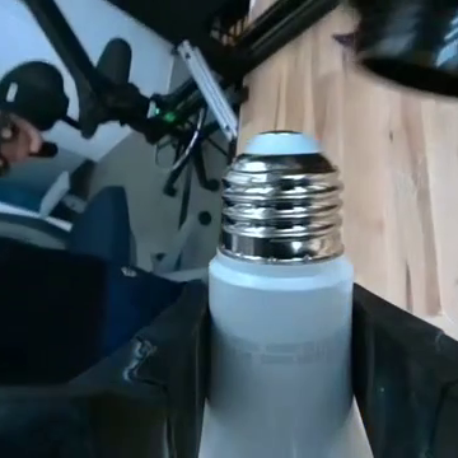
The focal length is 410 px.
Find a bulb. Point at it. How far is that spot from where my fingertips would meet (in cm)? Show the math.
Where the fingertips would meet: at (280, 300), depth ≈ 10.9 cm
Bulb: at (280, 414), depth ≈ 8.4 cm
Forward = object depth − fingertip depth = 8.4 − 10.9 = -2.5 cm
Right of the fingertips ≈ -0.2 cm
Down from the fingertips ≈ 1.9 cm
Distance = √(forward² + right² + down²) = √((-2.5)² + (-0.2)² + 1.9²) = 3.1 cm
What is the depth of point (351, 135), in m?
0.43
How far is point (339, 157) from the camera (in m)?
0.44
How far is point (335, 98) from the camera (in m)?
0.47
